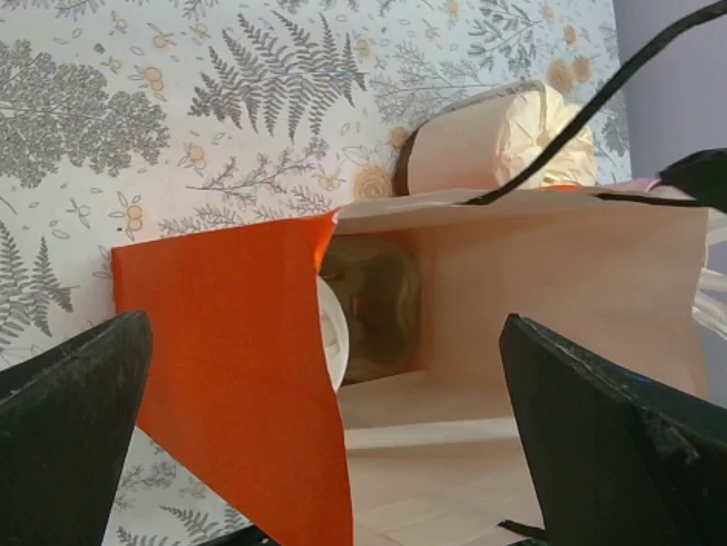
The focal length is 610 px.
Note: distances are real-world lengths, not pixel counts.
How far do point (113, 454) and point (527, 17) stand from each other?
2.026 ft

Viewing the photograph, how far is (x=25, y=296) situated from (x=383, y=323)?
24.5 cm

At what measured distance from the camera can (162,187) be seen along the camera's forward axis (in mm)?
404

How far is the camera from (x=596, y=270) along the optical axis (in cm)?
32.3

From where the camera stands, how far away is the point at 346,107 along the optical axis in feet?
1.607

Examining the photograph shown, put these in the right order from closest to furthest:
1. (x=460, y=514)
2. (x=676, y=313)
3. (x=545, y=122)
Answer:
(x=460, y=514), (x=676, y=313), (x=545, y=122)

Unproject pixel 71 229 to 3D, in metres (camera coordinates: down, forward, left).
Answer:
(-0.028, 0.371, 0.184)

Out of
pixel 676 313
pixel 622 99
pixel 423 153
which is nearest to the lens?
pixel 676 313

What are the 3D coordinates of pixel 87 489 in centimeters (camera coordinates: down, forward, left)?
(4.0, 11.0, 5.1)

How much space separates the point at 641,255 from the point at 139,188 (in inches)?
11.95

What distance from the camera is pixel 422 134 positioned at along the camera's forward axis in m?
0.498

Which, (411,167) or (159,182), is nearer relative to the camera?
(159,182)

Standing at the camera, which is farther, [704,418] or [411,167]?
[411,167]

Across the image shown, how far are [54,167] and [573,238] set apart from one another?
0.312 m

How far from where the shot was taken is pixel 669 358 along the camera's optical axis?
0.290 metres

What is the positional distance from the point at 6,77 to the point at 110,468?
32.3 cm

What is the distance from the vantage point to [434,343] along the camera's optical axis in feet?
1.485

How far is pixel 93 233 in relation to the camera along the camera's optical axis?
378mm

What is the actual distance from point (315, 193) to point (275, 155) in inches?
1.72

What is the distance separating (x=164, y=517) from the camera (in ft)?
1.315

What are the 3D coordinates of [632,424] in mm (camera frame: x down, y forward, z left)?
(22, 89, -38)

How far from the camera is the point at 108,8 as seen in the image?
0.385m

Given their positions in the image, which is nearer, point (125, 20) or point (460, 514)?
point (460, 514)
